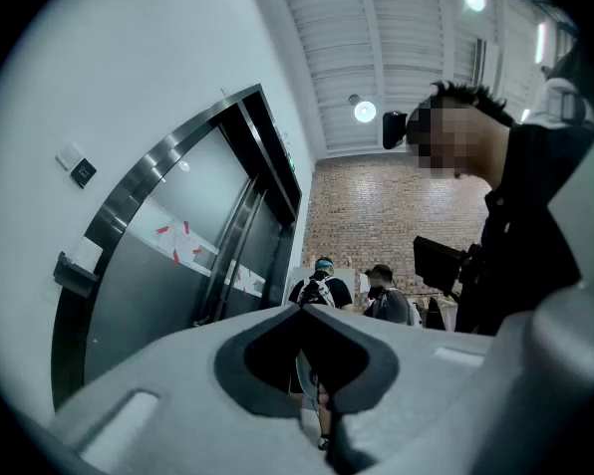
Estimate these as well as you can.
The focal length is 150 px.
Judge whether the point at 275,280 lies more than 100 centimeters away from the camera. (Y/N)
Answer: Y
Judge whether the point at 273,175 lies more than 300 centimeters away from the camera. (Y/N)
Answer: N
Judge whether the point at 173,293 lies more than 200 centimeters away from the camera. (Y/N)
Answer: N
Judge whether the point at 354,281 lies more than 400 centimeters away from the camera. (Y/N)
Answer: N
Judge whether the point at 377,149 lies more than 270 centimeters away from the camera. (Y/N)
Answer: Y
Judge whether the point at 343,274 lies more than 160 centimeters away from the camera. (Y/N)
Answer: Y
